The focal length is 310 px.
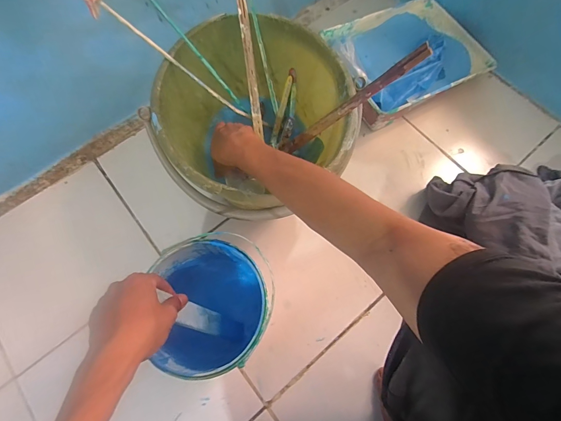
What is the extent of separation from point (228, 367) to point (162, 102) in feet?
1.271

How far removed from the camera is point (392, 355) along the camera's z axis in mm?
308

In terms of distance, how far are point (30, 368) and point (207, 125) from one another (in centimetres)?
53.8

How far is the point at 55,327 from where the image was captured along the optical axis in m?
0.567

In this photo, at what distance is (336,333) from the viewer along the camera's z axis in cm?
58.5

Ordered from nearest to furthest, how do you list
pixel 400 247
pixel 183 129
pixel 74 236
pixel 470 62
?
pixel 400 247 < pixel 183 129 < pixel 74 236 < pixel 470 62

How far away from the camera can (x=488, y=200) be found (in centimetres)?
56.0

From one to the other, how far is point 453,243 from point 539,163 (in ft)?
2.173

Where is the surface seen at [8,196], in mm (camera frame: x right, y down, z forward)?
(-584, -31, 655)

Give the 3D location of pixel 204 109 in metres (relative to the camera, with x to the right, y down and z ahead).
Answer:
(-0.152, -0.203, 0.610)

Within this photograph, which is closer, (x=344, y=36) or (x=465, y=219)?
(x=465, y=219)

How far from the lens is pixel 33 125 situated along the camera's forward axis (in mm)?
611

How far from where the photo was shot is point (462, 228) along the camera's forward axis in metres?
0.583

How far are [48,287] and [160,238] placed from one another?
217 mm

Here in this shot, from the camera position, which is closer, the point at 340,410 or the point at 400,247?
the point at 400,247

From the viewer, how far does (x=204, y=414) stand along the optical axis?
21.07 inches

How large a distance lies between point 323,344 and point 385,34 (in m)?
0.759

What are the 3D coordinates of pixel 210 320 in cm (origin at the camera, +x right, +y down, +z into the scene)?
(-10.3, 15.9, 45.5)

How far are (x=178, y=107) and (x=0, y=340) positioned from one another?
1.777ft

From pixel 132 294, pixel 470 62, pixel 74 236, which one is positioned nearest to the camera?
pixel 132 294

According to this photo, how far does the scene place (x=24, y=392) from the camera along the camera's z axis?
21.31 inches

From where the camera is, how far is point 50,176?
672mm
